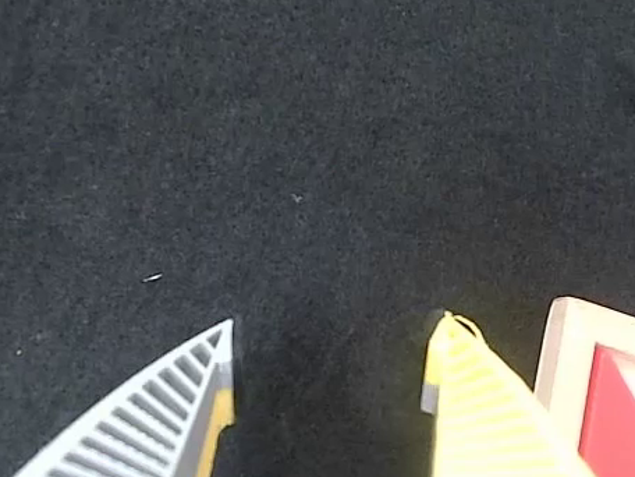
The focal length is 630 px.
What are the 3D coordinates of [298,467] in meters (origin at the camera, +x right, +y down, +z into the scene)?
(-0.005, 0.055, 0.149)

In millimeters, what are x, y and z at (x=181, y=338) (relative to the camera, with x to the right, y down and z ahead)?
(-33, 24, 150)

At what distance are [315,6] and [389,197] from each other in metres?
0.06

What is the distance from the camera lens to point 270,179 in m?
0.17

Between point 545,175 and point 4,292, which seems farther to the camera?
point 545,175

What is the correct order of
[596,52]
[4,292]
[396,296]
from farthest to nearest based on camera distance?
[596,52], [396,296], [4,292]

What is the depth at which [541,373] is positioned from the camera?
0.17 m

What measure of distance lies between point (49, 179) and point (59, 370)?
0.153ft

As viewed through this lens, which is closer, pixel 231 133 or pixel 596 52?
pixel 231 133

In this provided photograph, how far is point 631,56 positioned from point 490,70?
0.05 meters

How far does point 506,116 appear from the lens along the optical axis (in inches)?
7.32

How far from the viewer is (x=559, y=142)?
0.19 metres

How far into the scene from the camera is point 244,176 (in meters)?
0.16

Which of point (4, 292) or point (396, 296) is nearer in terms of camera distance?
point (4, 292)

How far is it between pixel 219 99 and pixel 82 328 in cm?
6.9

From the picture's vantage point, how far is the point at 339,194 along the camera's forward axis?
0.17 m

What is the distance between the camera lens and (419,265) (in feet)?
0.55

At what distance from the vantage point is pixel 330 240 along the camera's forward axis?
0.541ft

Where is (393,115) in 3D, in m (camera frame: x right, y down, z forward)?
(0.021, -0.034, 0.178)

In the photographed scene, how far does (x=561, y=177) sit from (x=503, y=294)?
4.0 centimetres

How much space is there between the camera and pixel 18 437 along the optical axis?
137 millimetres

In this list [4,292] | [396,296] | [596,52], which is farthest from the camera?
[596,52]

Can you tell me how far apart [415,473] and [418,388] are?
0.02m
